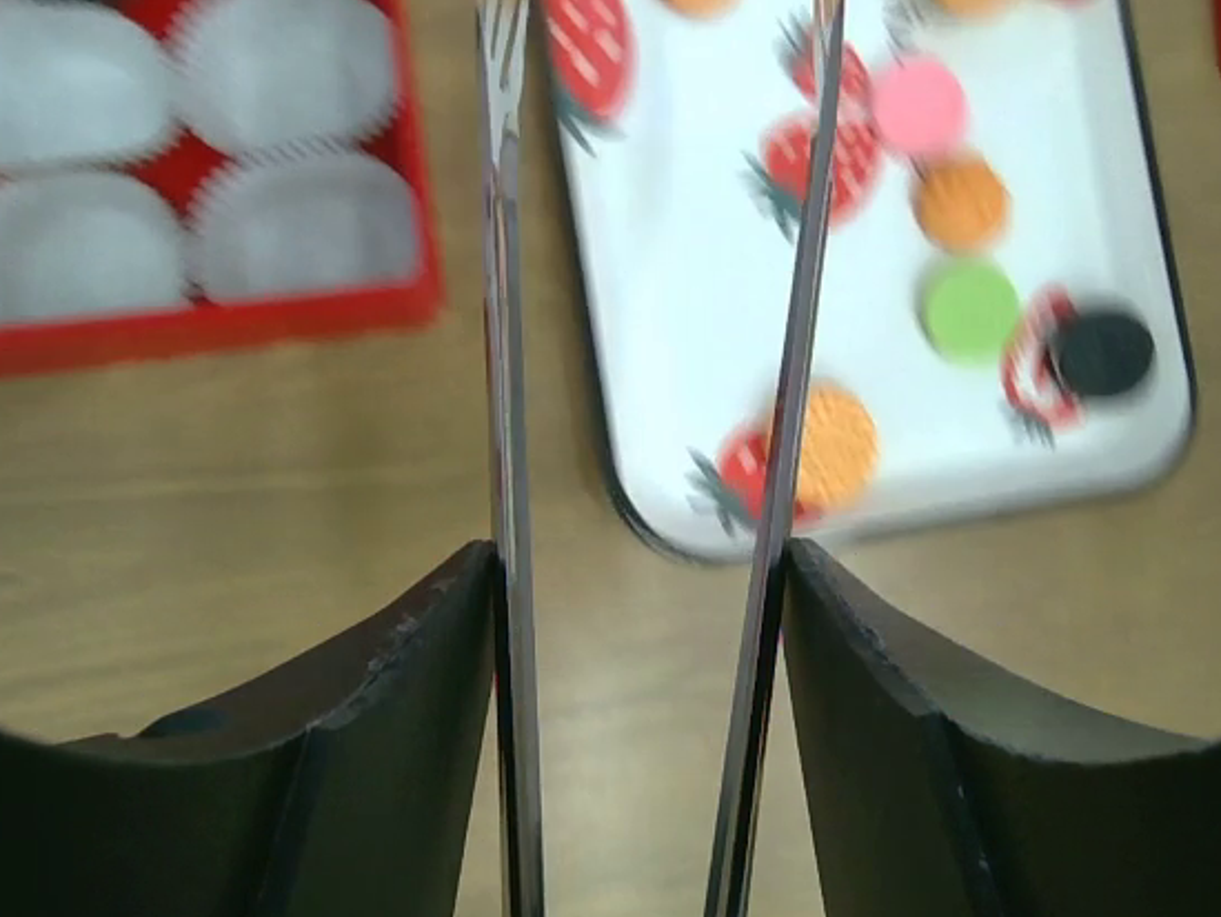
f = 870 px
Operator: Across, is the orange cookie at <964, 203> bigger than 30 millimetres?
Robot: Yes.
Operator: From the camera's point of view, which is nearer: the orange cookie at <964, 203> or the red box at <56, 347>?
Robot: red box
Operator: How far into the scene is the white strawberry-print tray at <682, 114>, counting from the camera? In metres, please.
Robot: 0.363
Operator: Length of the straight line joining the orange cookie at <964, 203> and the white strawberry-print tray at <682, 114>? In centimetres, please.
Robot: 12.9
